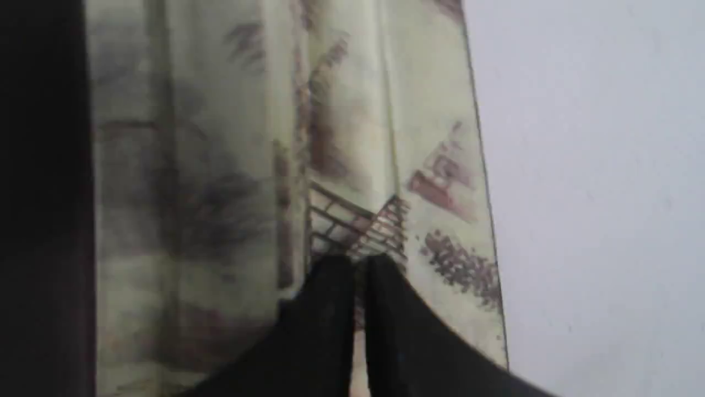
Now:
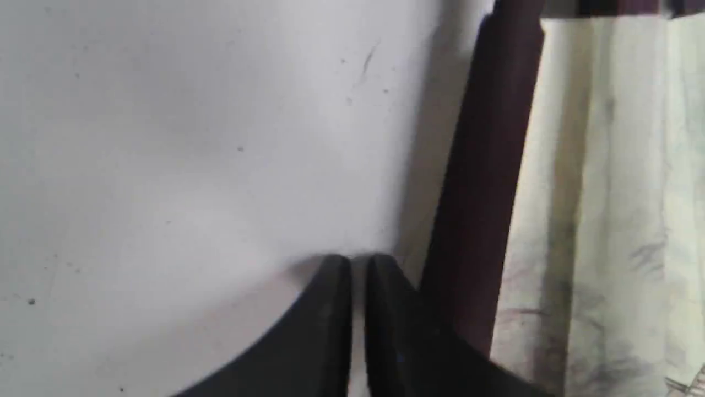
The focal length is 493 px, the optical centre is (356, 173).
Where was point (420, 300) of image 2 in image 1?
on the gripper
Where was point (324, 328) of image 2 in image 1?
on the gripper
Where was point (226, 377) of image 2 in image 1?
on the gripper
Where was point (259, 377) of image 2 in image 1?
on the gripper
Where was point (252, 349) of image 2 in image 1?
on the gripper
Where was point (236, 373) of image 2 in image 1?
on the gripper
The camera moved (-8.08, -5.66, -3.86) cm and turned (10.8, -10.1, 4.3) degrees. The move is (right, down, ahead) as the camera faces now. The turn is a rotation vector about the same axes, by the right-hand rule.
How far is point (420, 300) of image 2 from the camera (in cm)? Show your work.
Same point in image 1: it moves with the camera, so can't triangulate
Depth ~ 9.0 cm
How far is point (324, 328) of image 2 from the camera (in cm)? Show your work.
Same point in image 1: it moves with the camera, so can't triangulate
Depth ~ 8.0 cm
